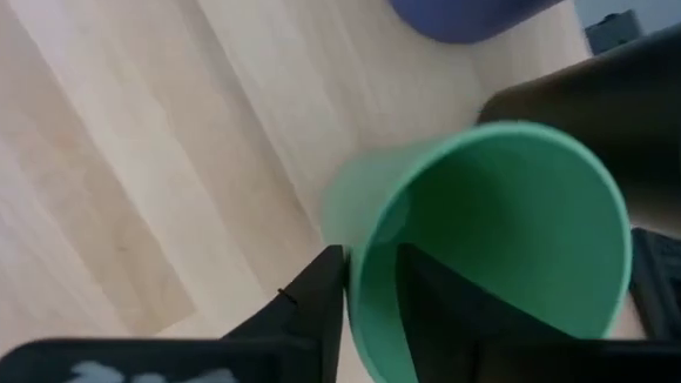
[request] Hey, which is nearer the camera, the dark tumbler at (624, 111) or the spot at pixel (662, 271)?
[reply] The dark tumbler at (624, 111)
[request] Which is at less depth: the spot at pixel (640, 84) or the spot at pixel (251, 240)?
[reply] The spot at pixel (640, 84)
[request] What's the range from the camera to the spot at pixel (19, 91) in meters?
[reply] Approx. 0.227 m
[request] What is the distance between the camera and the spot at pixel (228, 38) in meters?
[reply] Approx. 0.199 m
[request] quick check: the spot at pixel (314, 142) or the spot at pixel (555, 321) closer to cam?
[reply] The spot at pixel (555, 321)
